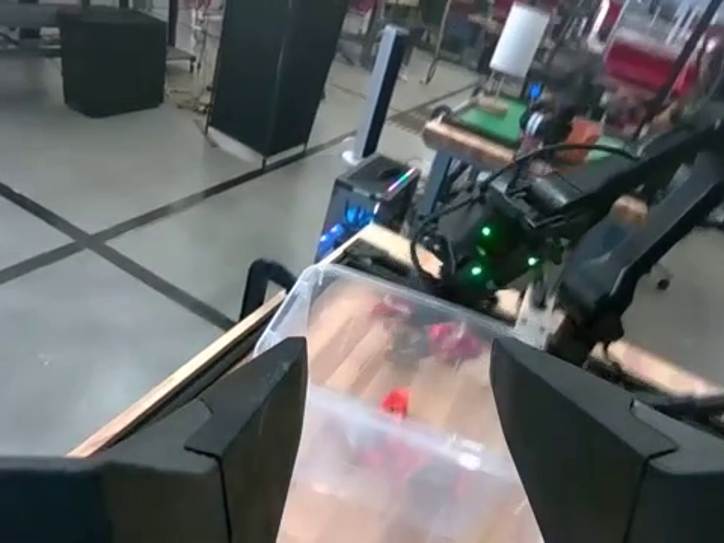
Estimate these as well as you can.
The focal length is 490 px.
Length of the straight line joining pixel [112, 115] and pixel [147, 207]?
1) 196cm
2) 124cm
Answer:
2)
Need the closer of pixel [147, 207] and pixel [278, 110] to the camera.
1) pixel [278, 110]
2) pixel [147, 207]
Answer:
2)
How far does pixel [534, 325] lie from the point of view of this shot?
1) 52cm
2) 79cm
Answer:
2)
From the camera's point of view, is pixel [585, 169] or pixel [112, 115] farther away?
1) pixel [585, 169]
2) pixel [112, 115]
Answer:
2)
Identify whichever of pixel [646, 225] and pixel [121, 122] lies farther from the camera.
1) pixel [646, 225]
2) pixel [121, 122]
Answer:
2)
